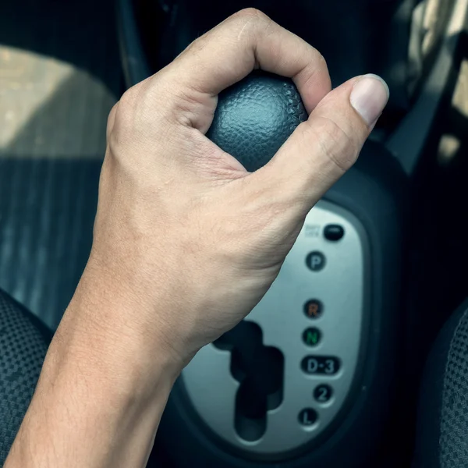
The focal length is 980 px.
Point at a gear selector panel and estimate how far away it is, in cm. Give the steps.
Pixel: (290, 345)
Opposite edges: (234, 446), (358, 221)
Size in pixels = sqrt((358 - 234)**2 + (446 - 221)**2) = 257 px
Actual size ~ 16.1 cm
Depth = focal length * actual size / size in pixels = 980 * 16.1 / 257 = 61.4 cm
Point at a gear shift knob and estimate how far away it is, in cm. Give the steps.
Pixel: (257, 118)
Opposite edges: (226, 151), (291, 79)
Size in pixels = sqrt((291 - 226)**2 + (151 - 79)**2) = 97 px
Actual size ~ 4.6 cm
Depth = focal length * actual size / size in pixels = 980 * 4.6 / 97 = 46.5 cm
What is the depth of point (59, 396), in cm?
47.5
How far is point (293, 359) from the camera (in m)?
0.619
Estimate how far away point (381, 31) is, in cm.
70.4
